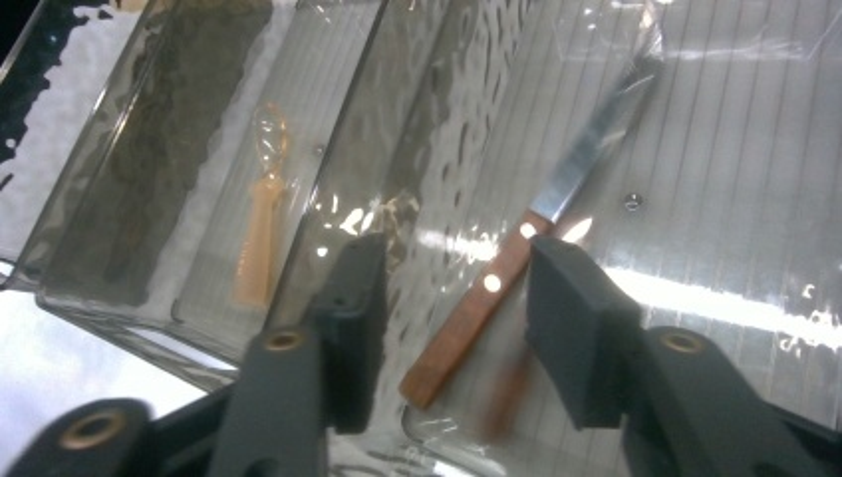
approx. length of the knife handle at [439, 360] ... 102 mm
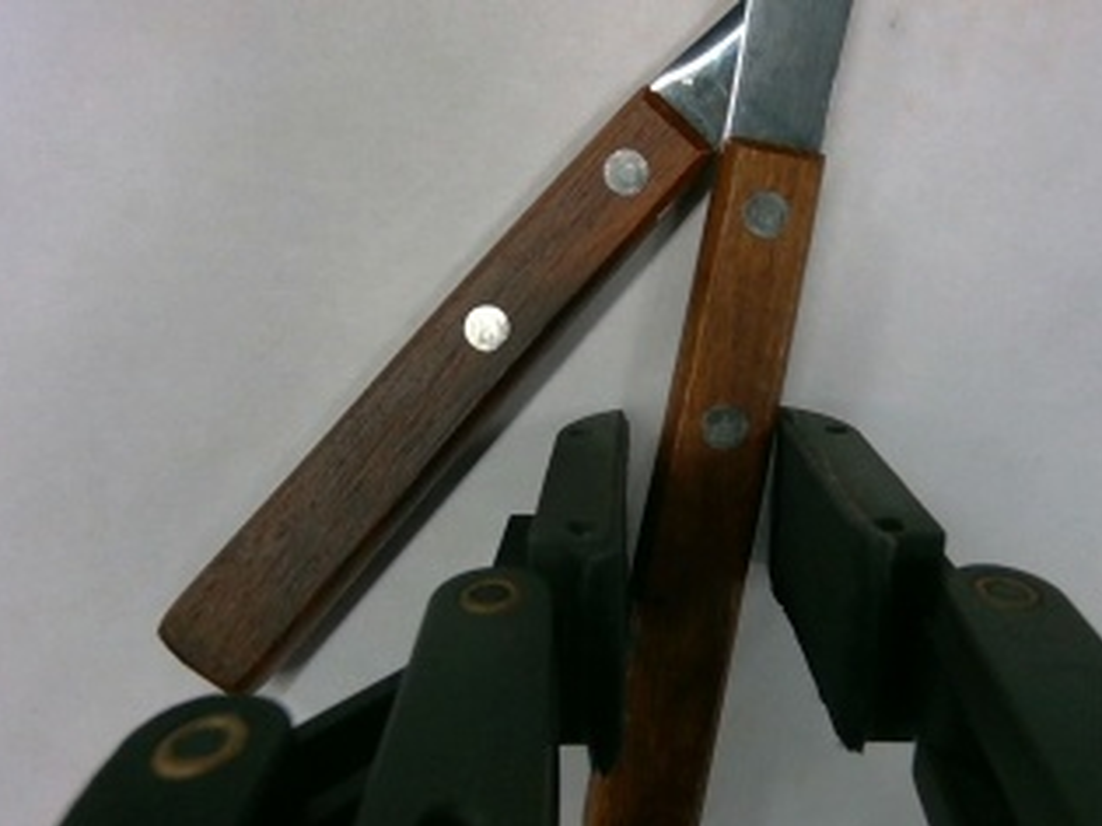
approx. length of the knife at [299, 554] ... 102 mm
